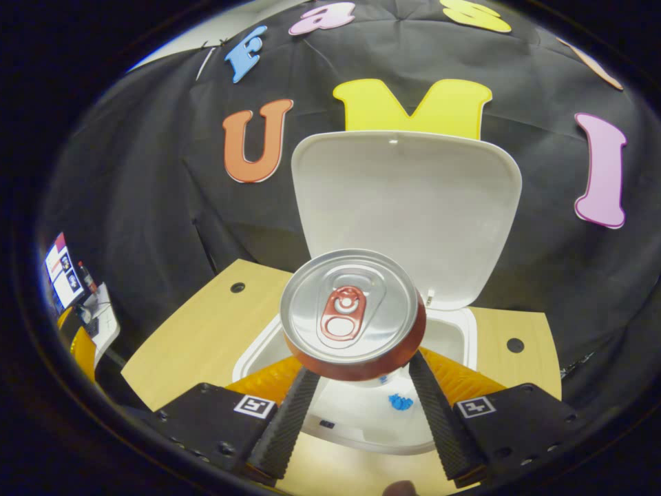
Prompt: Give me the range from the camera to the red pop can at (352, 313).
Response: 9.4 centimetres

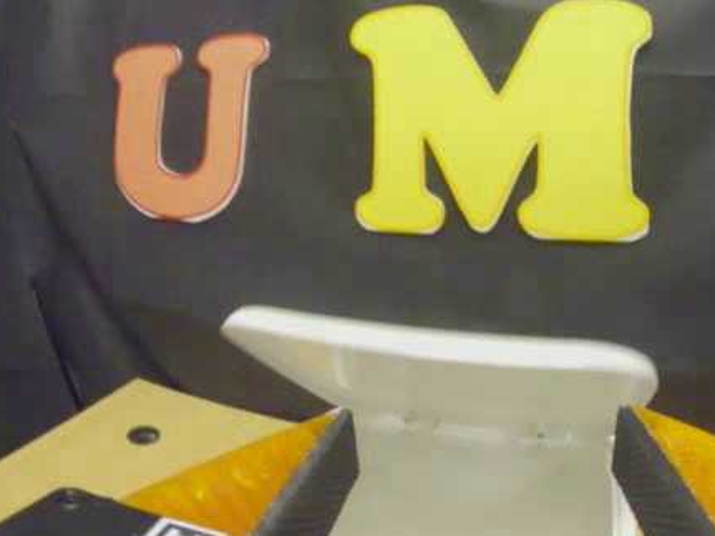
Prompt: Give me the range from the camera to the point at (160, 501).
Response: 10.1 centimetres

